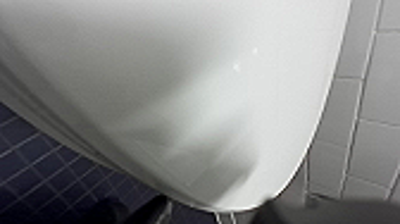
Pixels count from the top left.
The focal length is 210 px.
Operator: Quick one: depth of point (356, 132)?
A) 25 centimeters B) 41 centimeters C) 9 centimeters D) 15 centimeters
Robot: B
Operator: distance camera point (356, 22)
A) 51 centimeters B) 32 centimeters C) 21 centimeters
Robot: B
Operator: Please report the distance between the lens and the dark blue floor near (36, 172).
A) 24 centimeters B) 12 centimeters C) 47 centimeters D) 93 centimeters
Robot: C
Operator: Need the farther of point (370, 58) and point (330, 118) from the camera.
A) point (370, 58) B) point (330, 118)
Robot: B
Operator: Could you estimate how far point (382, 180) is from the camera?
A) 43 centimeters B) 20 centimeters
Robot: A
